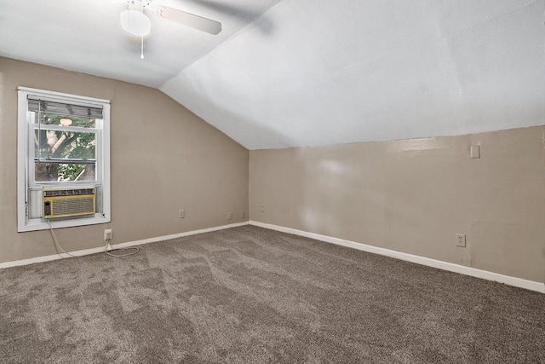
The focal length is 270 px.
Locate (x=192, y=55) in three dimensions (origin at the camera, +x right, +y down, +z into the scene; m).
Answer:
(-0.84, -1.32, 2.84)

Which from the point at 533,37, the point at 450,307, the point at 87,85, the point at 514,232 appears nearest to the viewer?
the point at 533,37

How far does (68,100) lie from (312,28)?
294 centimetres

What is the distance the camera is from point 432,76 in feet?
7.20

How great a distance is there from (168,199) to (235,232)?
1186mm

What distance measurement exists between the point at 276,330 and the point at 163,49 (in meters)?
2.70

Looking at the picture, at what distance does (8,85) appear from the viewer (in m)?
2.85

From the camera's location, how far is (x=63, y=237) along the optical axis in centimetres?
320

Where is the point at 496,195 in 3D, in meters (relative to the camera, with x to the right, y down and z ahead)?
(2.09, 0.13, 2.54)

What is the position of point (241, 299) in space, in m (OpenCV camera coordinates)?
(-0.25, 0.95, 2.21)

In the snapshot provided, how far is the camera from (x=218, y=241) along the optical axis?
3928 millimetres

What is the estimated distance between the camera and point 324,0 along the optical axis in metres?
1.84

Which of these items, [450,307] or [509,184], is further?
[509,184]

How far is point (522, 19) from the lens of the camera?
1.59 m

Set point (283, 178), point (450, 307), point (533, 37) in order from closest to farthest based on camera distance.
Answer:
point (533, 37) → point (450, 307) → point (283, 178)

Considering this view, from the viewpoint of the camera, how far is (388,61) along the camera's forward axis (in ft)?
7.20

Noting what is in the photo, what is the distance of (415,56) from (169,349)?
2610mm

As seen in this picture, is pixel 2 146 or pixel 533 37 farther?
pixel 2 146

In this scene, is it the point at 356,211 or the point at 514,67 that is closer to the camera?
the point at 514,67

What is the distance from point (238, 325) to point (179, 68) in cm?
280

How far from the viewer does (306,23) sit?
207 cm

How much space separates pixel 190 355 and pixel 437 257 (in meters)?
2.62

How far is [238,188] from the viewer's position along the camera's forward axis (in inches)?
197
